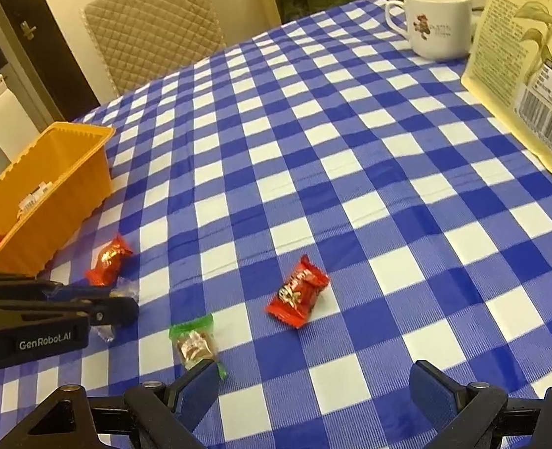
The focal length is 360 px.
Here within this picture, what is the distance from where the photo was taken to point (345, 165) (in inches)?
11.60

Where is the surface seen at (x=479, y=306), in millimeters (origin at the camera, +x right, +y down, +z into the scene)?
(116, 45, 184)

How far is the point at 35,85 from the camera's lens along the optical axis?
2.525m

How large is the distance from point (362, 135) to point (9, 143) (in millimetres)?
538

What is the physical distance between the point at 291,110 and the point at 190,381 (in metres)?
0.332

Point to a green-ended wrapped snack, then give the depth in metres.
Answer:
[195,343], 0.205 metres

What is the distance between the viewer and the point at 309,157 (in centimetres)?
31.3

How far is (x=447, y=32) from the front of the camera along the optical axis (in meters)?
0.359

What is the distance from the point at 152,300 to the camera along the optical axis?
0.836 feet

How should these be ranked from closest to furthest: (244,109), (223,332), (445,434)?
(445,434) < (223,332) < (244,109)

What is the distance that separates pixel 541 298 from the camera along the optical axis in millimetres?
173

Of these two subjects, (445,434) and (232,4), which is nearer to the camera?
(445,434)

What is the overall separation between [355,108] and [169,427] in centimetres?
34.3

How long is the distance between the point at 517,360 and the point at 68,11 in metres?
1.577

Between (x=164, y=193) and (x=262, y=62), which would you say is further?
(x=262, y=62)

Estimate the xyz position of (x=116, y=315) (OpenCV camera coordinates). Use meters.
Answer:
(-0.105, 0.056, 0.220)

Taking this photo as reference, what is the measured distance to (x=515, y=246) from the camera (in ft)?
0.664

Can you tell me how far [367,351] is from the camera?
18.8cm
